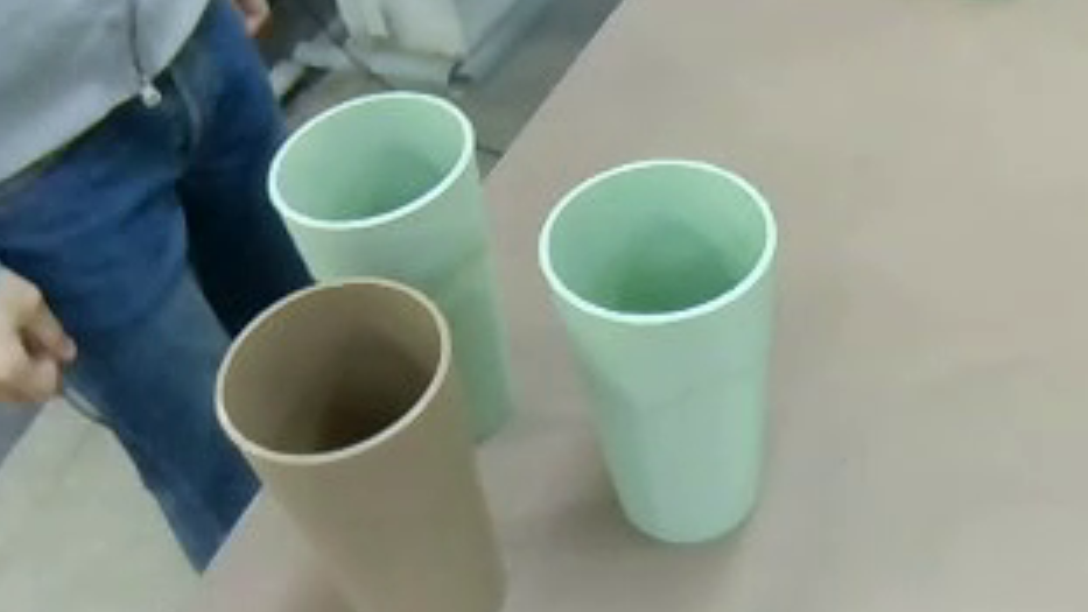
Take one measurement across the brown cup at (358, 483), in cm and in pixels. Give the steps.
True size: about 7.4 cm
Opposite edges: (299, 525), (466, 410)
Size in the image = sqrt((466 - 299)^2 + (525 - 410)^2) = 203 px
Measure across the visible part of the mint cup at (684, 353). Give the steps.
True size: about 7.4 cm
Opposite edges: (575, 353), (767, 353)
Size in the image = 767 - 575 = 192 px
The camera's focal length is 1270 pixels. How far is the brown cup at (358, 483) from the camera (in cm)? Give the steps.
Depth = focal length * true size / size in the image = 1270 * 7.4 / 203 = 46.3 cm
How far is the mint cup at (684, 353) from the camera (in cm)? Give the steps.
Depth = focal length * true size / size in the image = 1270 * 7.4 / 192 = 48.9 cm
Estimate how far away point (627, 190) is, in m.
0.495
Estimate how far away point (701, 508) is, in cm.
55.1
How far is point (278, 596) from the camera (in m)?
0.581
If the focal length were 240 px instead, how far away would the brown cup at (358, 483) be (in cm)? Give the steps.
Depth = focal length * true size / size in the image = 240 * 7.4 / 203 = 8.7 cm
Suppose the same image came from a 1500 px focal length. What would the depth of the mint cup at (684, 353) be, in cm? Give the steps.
Depth = focal length * true size / size in the image = 1500 * 7.4 / 192 = 57.8 cm
